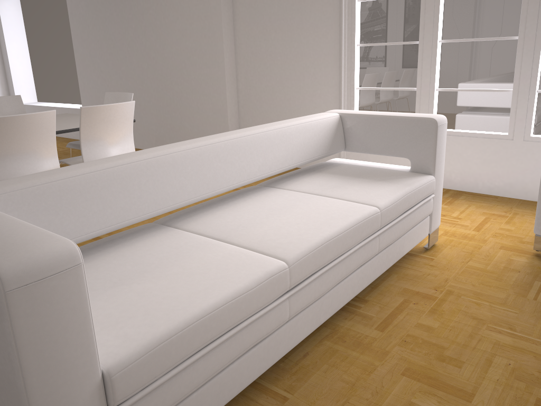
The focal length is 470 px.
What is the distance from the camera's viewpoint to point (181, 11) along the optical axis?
18.4 ft

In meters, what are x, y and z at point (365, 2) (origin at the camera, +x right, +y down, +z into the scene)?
(0.89, -1.79, 4.41)

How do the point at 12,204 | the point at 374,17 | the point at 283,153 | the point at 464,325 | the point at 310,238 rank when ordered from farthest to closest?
the point at 374,17
the point at 283,153
the point at 464,325
the point at 310,238
the point at 12,204

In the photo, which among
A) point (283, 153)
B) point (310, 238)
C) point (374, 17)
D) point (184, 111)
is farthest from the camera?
point (184, 111)

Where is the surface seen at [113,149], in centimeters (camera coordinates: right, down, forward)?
(-125, -35, 373)

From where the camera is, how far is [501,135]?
3919 mm

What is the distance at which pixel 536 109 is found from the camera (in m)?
3.75

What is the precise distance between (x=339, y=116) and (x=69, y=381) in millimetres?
2430

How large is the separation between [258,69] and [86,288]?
4.56m

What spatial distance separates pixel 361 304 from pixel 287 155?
0.91 metres

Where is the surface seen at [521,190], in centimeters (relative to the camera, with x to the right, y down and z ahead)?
(210, -2, 392)

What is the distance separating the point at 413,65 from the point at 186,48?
9.21 feet

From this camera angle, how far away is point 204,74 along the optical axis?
564 cm

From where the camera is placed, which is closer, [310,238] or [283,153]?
[310,238]

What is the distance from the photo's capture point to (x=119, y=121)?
370 centimetres

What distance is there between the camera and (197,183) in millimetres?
2148

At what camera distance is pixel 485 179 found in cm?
408

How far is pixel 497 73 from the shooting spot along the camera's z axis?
3861mm

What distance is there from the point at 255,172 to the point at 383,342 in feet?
3.40

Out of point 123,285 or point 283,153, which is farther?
point 283,153

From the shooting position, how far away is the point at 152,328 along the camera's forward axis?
4.29 ft

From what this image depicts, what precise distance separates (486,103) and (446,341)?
2.60 meters
